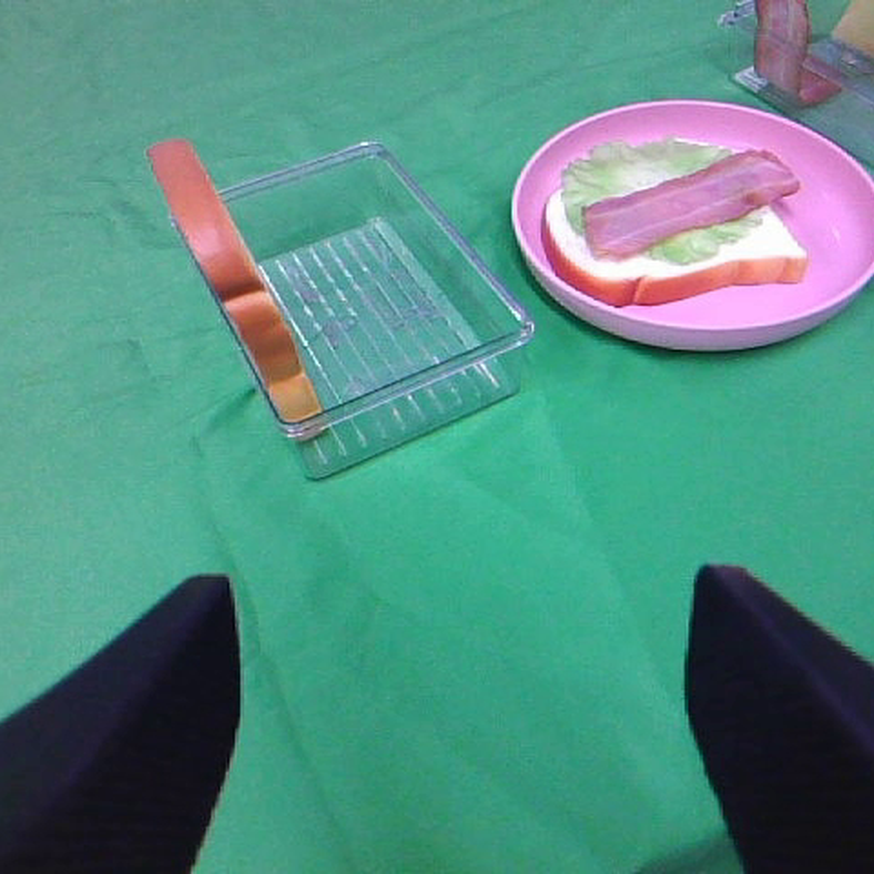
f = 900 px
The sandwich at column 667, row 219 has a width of 13.2 cm.
